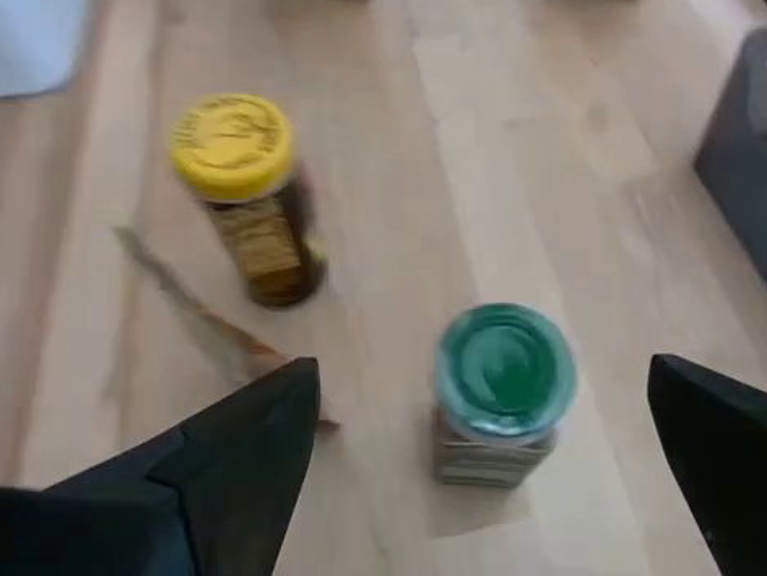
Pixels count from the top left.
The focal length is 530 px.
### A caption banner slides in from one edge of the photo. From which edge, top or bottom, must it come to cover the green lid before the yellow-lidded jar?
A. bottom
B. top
A. bottom

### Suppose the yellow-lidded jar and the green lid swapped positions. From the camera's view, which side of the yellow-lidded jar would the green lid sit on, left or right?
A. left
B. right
A. left

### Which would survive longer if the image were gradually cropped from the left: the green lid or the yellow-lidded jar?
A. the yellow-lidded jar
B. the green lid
B. the green lid

